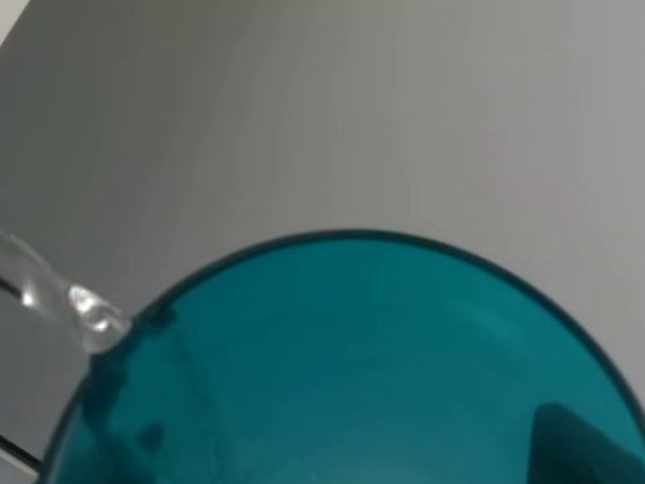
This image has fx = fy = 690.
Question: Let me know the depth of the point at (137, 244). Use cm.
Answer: 37.4

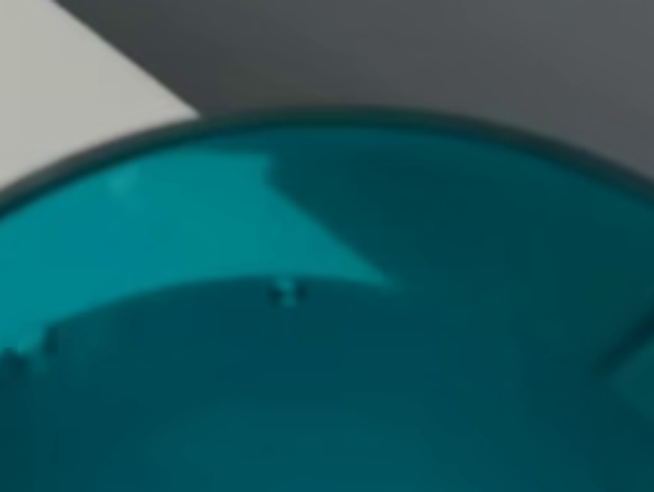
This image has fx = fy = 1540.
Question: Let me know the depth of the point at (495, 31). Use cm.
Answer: 40.5

